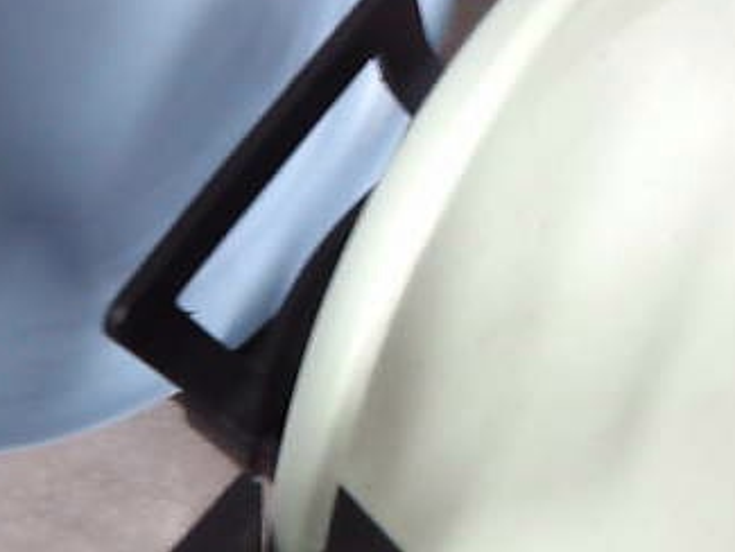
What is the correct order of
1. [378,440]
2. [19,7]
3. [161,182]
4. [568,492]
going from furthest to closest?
[161,182] → [19,7] → [568,492] → [378,440]

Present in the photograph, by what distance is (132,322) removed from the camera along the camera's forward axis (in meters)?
0.22

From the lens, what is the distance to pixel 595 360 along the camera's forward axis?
16.4 cm

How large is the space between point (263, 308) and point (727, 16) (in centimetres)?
14.7

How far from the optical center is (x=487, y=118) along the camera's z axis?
0.10 meters

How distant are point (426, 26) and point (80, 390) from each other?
0.13 metres

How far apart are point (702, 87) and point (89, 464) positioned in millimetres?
198

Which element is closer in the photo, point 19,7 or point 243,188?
point 19,7

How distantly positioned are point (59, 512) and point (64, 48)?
0.439 feet

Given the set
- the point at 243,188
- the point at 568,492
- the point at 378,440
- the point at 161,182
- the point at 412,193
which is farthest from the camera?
the point at 161,182

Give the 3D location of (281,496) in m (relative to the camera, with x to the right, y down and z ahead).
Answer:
(-0.009, 0.022, 0.104)

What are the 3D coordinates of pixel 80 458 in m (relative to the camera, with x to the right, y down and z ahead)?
(-0.082, 0.052, 0.286)

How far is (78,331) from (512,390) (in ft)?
0.43

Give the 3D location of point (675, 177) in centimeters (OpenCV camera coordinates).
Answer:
(4.7, -1.5, 16.2)

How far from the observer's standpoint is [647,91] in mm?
151

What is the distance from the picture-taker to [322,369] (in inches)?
3.96

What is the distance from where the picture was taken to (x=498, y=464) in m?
0.15

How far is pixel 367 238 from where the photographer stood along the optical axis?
0.10 m

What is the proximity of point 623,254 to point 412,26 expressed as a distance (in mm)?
111

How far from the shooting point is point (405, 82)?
10.39 inches

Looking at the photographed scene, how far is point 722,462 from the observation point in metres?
0.19

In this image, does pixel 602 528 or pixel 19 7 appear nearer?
pixel 602 528

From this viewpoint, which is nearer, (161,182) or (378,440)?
(378,440)
